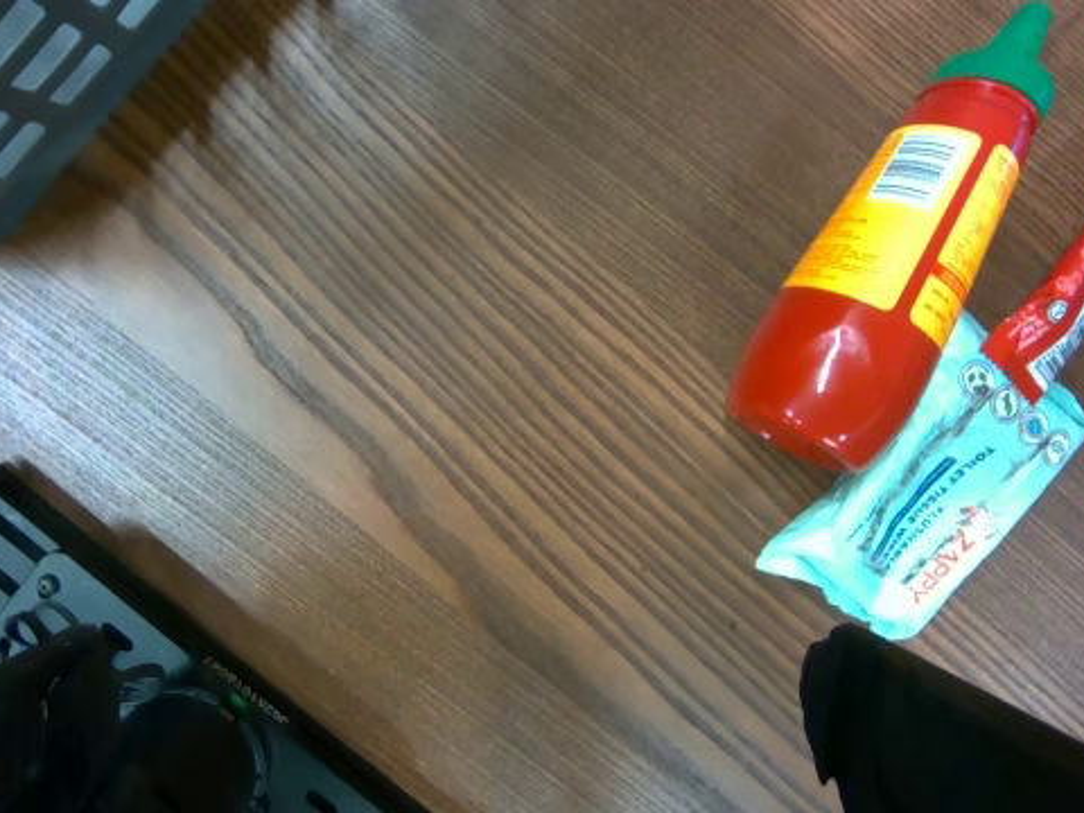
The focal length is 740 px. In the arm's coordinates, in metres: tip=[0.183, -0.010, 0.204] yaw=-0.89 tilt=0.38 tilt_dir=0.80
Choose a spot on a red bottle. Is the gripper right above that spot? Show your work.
Red bottle: at (854, 330)
Spot straight below the gripper: (490, 445)
Offset right in the picture: about 0.124 m
Offset up in the picture: about 0.049 m
Picture right, in the arm's axes = (cos(yaw), sin(yaw)) = (cos(-0.89), sin(-0.89)) = (0.629, -0.777)
Picture up, in the arm's axes = (-sin(yaw), cos(yaw)) = (0.777, 0.629)
Move = offset right * picture right + offset up * picture up = 0.124 * (0.629, -0.777) + 0.049 * (0.777, 0.629) = (0.116, -0.066) m
Target = tip + move = (0.183, -0.010) + (0.116, -0.066) = (0.299, -0.076) m
Distance to move = sqrt(0.116^2 + (-0.066)^2) = 0.133 m
Lined up (within 0.02 m)? 0.133 >= 0.02, so no
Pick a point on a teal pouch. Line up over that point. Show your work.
Teal pouch: at (893, 538)
Spot straight below the gripper: (490, 445)
Offset right in the picture: about 0.157 m
Offset up in the picture: about -0.029 m
Picture right, in the arm's axes = (cos(yaw), sin(yaw)) = (cos(-0.89), sin(-0.89)) = (0.629, -0.777)
Picture up, in the arm's axes = (-sin(yaw), cos(yaw)) = (0.777, 0.629)
Move = offset right * picture right + offset up * picture up = 0.157 * (0.629, -0.777) + (-0.029) * (0.777, 0.629) = (0.076, -0.140) m
Target = tip + move = (0.183, -0.010) + (0.076, -0.140) = (0.259, -0.150) m
Distance to move = sqrt(0.076^2 + (-0.140)^2) = 0.159 m
Lined up before the move (within 0.02 m)? 0.159 >= 0.02, so no
